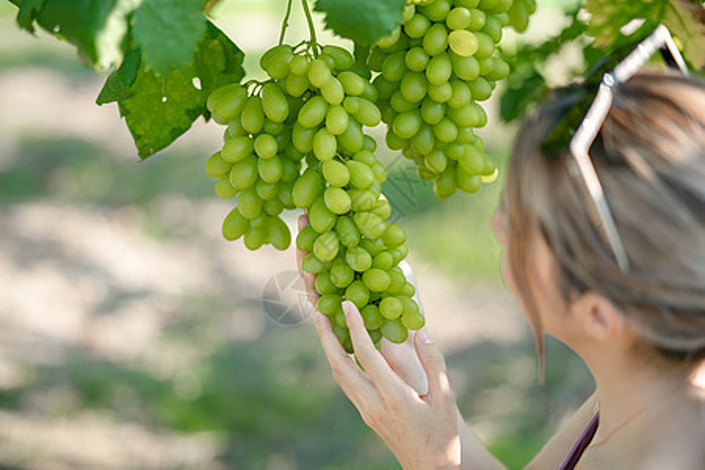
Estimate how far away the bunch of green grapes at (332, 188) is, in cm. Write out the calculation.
Endpoints: (285, 45), (349, 352)
Physical span ≈ 23.5 cm
Span in the image = √((349 - 285)² + (352 - 45)²) = 314 px
Focal length ≈ 2050 px
Depth = focal length × physical span / span in the image = 2050 × 23.5 / 314 = 153.4 cm
